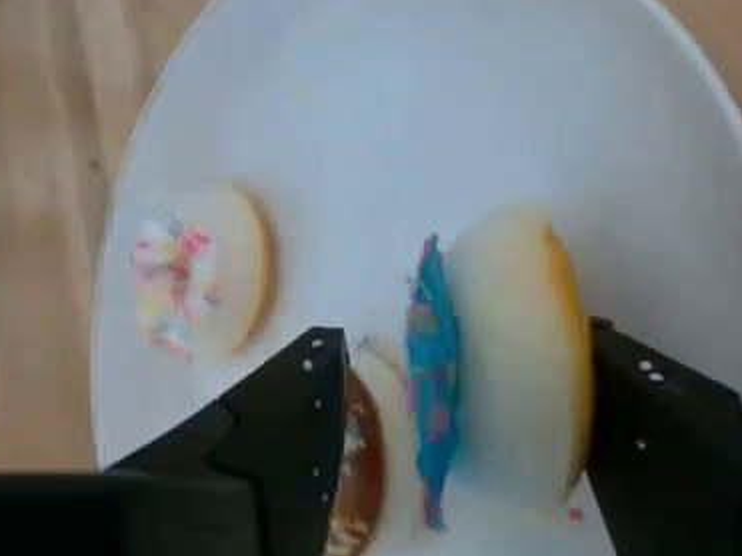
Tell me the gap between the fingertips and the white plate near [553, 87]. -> 4.9 cm
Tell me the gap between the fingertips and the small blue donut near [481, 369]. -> 1.0 cm
